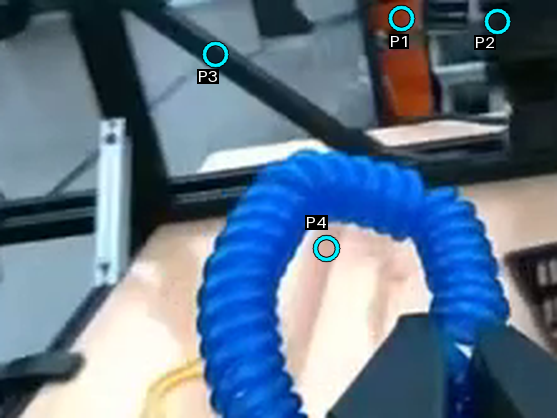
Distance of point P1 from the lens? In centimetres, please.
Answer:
262.8
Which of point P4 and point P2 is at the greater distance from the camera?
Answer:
point P4
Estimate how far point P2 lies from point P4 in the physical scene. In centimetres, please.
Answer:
25.6
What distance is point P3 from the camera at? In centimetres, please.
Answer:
72.7
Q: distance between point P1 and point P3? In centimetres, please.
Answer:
201.4
